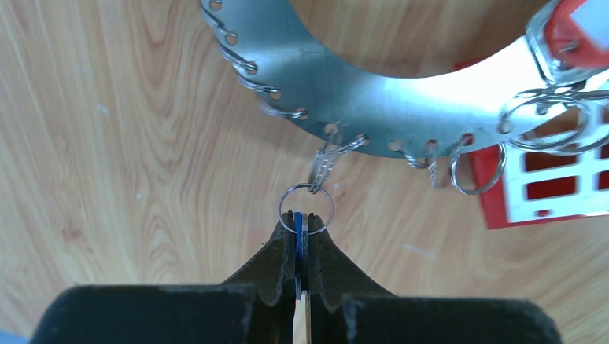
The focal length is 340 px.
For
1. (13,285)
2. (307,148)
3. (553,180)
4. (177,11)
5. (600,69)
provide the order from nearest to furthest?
(600,69) → (553,180) → (177,11) → (307,148) → (13,285)

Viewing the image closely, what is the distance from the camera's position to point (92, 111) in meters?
0.19

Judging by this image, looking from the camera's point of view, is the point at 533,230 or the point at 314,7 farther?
the point at 533,230

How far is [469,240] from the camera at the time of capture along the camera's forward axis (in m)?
0.19

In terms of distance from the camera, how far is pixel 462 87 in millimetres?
110

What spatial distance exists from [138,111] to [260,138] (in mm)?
69

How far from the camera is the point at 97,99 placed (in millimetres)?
184

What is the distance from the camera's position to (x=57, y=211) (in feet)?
0.85

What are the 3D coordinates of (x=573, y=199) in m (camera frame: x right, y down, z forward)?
(0.099, 0.010, 0.123)

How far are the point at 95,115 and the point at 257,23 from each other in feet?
0.43

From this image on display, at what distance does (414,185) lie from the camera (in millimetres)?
176

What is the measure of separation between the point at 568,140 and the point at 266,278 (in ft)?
0.36

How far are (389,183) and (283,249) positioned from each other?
9.5cm

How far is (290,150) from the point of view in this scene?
0.585 ft

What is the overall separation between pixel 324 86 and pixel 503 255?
151 millimetres

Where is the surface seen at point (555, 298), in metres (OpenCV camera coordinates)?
(0.155, 0.079, 0.206)

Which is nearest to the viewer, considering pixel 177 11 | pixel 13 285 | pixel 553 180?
pixel 553 180

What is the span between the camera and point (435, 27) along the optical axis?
129mm

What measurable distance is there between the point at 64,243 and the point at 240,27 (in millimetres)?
272

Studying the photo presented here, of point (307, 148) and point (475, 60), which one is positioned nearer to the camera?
point (475, 60)

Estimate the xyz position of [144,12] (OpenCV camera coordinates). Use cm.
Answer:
(-7.0, -6.9, 14.9)

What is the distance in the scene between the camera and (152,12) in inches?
5.83

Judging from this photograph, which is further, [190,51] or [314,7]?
[190,51]
